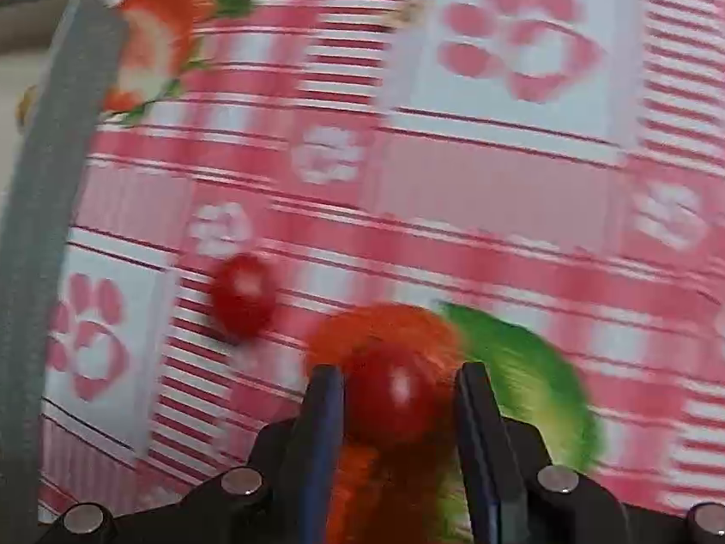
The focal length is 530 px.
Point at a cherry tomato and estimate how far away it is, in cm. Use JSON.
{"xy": [244, 292], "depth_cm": 13.6}
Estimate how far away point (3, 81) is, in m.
0.193
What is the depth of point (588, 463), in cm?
12.4
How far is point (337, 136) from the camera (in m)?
0.154
